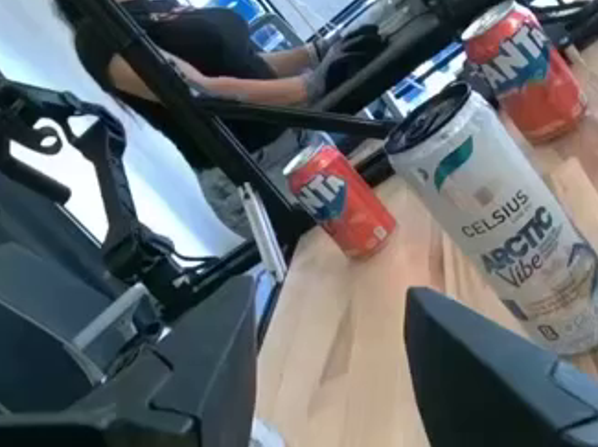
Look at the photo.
Question: open gripper how much for the red can near (341, 203)?
Answer: 6.3 cm.

Question: What's the overall length of the red can near (341, 203)?
Answer: 12.5 cm.

Question: How far is the red can near (341, 203) from where the picture was taken?
Answer: 60.7 cm.

